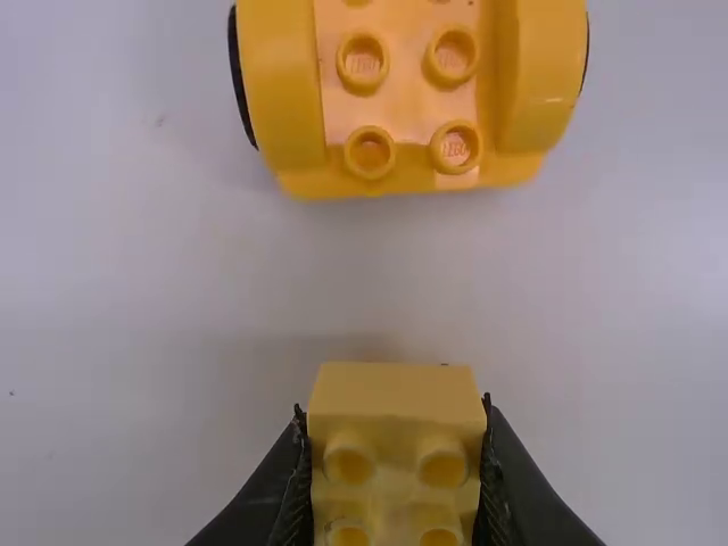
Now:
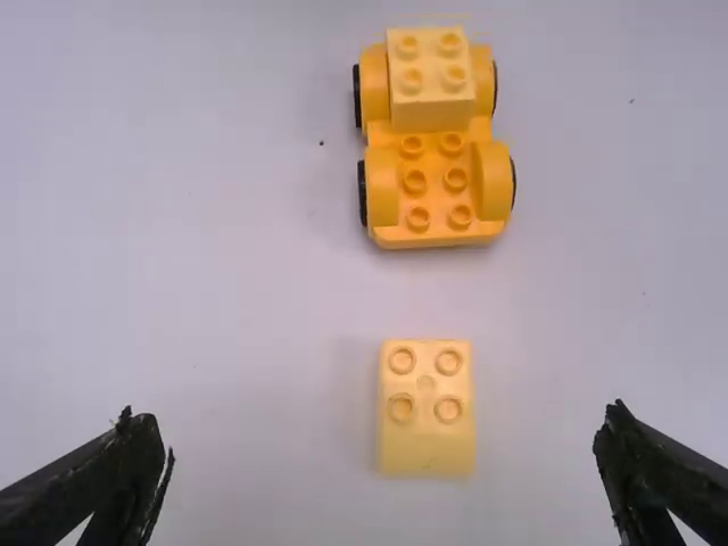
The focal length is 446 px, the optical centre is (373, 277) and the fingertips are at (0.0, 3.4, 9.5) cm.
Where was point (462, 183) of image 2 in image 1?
[464, 69]
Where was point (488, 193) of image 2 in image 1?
[523, 96]
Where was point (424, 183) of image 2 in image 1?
[381, 65]
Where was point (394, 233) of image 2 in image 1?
[315, 186]
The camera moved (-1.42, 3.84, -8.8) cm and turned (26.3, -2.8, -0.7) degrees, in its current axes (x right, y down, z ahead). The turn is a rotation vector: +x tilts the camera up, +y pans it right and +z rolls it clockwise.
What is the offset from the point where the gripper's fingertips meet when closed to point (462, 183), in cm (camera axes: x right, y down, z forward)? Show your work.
Same point in image 1: (464, 69)
Lens distortion: small
Without the rotation = (464, 69) rotated by (-26.3, 2.8, 0.7) degrees = (479, 287)
Parallax in y = 287 − 183 = 104 px
Pixels from centre = 287 − 277 = 10 px
Depth = (focal length × move down − pixels from centre × move ahead) ÷ parallax = (446 × 3.84 − 10 × (-8.8)) ÷ 104 = (1712.64 − (-88)) ÷ 104 = 1800.64 ÷ 104 = 17.3 cm
Right of the camera = (x − centre x) × depth ÷ focal length = (462 − 373) × 17.3 ÷ 446 = 3.5 cm
Down from the camera = (y − centre y) × depth ÷ focal length = (183 − 277) × 17.3 ÷ 446 = -3.6 cm
Offset = (right, down, depth) − fingertips = (3.5, -3.6, 17.3) − (0.0, 3.4, 9.5) = (3.5, -7.0, 7.8) cm
If I closed now, would that point be between the fingertips? no
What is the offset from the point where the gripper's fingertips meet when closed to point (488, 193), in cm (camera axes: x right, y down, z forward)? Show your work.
Same point in image 1: (523, 96)
Lens distortion: small
Without the rotation = (523, 96) rotated by (-26.3, 2.8, 0.7) degrees = (537, 311)
Parallax in y = 311 − 193 = 118 px
Pixels from centre = 311 − 277 = 34 px
Depth = (focal length × move down − pixels from centre × move ahead) ÷ parallax = (446 × 3.84 − 34 × (-8.8)) ÷ 118 = (1712.64 − (-299.2)) ÷ 118 = 2011.84 ÷ 118 = 17.0 cm
Right of the camera = (x − centre x) × depth ÷ focal length = (488 − 373) × 17.0 ÷ 446 = 4.4 cm
Down from the camera = (y − centre y) × depth ÷ focal length = (193 − 277) × 17.0 ÷ 446 = -3.2 cm
Offset = (right, down, depth) − fingertips = (4.4, -3.2, 17.0) − (0.0, 3.4, 9.5) = (4.4, -6.6, 7.5) cm
If I closed now, would that point be between the fingertips? no
